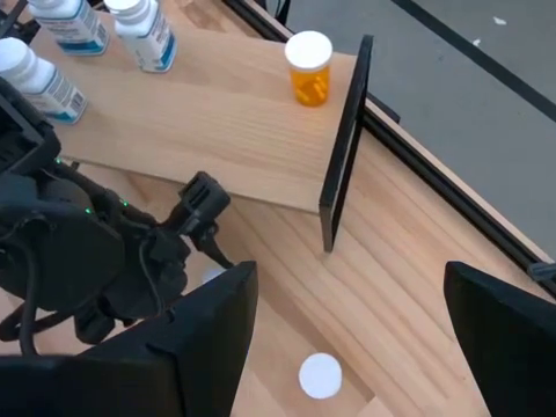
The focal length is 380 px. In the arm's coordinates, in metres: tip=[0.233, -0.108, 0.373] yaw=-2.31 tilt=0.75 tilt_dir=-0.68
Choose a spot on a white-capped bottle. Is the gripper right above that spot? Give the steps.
White-capped bottle: at (11, 59)
Where the gripper would land: (345, 343)
Error right in the image ≈ -0.308 m
Error up in the image ≈ 0.235 m
Image right, in the arm's axes = (cos(yaw), sin(yaw)) = (cos(-2.31), sin(-2.31)) = (-0.674, -0.739)
Image up, in the arm's axes = (-sin(yaw), cos(yaw)) = (0.739, -0.674)
Move = error right × image right + error up × image up = -0.308 × (-0.674, -0.739) + 0.235 × (0.739, -0.674) = (0.381, 0.069) m
New position = tip + move = (0.233, -0.108) + (0.381, 0.069) = (0.614, -0.039) m
Distance to move = √(0.381² + 0.069²) = 0.387 m
Lined up (within 0.02 m)? 0.387 ≥ 0.02, so no
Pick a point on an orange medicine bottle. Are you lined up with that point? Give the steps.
Orange medicine bottle: at (308, 48)
Where the gripper would land: (345, 343)
Error right in the image ≈ -0.032 m
Error up in the image ≈ 0.251 m
Image right, in the arm's axes = (cos(yaw), sin(yaw)) = (cos(-2.31), sin(-2.31)) = (-0.674, -0.739)
Image up, in the arm's axes = (-sin(yaw), cos(yaw)) = (0.739, -0.674)
Move = error right × image right + error up × image up = -0.032 × (-0.674, -0.739) + 0.251 × (0.739, -0.674) = (0.207, -0.146) m
New position = tip + move = (0.233, -0.108) + (0.207, -0.146) = (0.440, -0.254) m
Distance to move = √(0.207² + (-0.146)²) = 0.253 m
Lined up (within 0.02 m)? 0.253 ≥ 0.02, so no
